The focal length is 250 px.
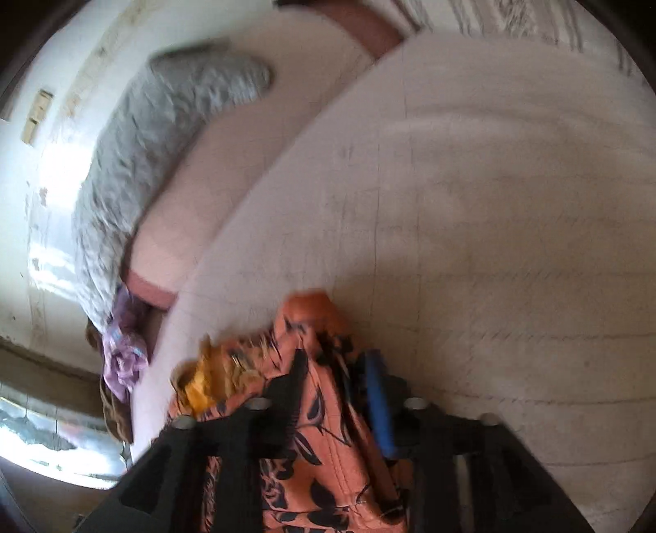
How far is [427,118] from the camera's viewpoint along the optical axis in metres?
0.186

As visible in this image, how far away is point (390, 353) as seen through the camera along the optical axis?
0.490ft

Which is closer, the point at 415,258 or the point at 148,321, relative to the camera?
the point at 415,258

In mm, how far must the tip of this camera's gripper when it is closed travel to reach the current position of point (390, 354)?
39

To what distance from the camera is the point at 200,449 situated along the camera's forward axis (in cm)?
6.1

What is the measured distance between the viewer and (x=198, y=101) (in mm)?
242

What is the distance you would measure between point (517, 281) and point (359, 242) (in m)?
0.119

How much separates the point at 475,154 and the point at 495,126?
1.53 inches

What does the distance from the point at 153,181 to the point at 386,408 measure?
0.413 meters

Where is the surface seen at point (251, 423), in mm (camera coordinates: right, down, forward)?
(-26, 42, 68)

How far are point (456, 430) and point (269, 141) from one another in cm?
41.1

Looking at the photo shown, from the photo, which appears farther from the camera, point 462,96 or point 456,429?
point 462,96

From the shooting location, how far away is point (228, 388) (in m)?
0.209

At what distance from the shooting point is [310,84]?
291 mm

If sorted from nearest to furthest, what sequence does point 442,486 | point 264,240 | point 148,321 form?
point 442,486 < point 264,240 < point 148,321

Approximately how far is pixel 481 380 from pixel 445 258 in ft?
0.249

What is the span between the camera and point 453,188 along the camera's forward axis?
154 millimetres

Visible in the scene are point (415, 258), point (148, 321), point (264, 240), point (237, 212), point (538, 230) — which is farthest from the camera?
point (148, 321)

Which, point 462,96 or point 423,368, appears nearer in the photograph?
point 423,368

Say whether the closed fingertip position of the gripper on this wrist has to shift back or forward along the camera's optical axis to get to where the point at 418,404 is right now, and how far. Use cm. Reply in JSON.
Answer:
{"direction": "back", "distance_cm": 5.2}

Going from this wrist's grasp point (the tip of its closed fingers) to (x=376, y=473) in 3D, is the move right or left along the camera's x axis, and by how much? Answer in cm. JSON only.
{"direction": "right", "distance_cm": 2.0}

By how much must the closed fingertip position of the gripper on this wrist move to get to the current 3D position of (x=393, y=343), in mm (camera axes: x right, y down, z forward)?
(36, -3, 20)

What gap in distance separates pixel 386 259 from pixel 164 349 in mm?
480

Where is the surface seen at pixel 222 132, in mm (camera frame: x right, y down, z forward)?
(-168, -237, 303)

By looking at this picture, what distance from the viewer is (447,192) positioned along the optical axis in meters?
0.155

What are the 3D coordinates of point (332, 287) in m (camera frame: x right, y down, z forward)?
(0.000, -0.001, 0.195)

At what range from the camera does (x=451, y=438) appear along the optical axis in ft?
0.196
